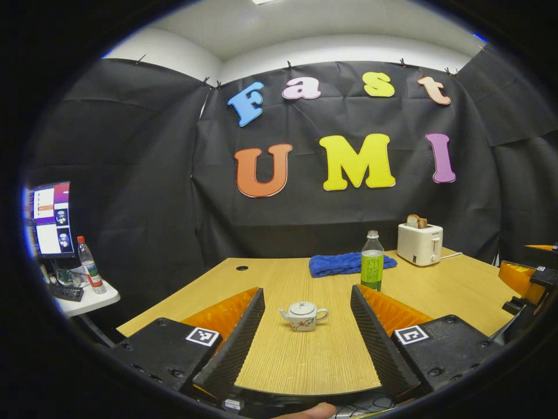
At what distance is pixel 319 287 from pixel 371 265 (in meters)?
0.209

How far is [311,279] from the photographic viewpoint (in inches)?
23.00

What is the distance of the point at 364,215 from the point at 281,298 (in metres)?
0.516

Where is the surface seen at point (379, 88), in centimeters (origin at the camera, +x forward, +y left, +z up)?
(68.9, -50.7, 75.4)

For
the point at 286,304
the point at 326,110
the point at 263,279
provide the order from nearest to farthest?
the point at 286,304
the point at 263,279
the point at 326,110

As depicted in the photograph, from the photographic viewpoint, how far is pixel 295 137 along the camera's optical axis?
2.753 feet

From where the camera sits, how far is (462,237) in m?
0.548

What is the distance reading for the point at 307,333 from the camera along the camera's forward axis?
30.3cm

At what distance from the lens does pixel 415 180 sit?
64.6 cm

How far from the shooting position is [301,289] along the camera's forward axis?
517 millimetres

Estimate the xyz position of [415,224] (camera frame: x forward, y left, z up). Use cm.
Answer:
(55.6, -50.8, -6.4)

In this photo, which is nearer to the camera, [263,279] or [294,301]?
[294,301]

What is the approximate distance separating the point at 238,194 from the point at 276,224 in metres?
0.261

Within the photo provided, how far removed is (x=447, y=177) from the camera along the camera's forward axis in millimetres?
574

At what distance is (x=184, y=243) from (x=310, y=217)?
65.5 cm

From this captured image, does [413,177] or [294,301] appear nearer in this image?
[294,301]

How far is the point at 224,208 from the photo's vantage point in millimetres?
913

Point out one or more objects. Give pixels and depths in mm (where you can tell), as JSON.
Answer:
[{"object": "upright water bottle", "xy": [372, 262]}, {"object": "white toaster", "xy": [420, 243], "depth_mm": 485}, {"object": "wooden table", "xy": [306, 361]}, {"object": "small white teapot", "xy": [303, 316], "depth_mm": 299}, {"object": "monitor", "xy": [50, 218]}]
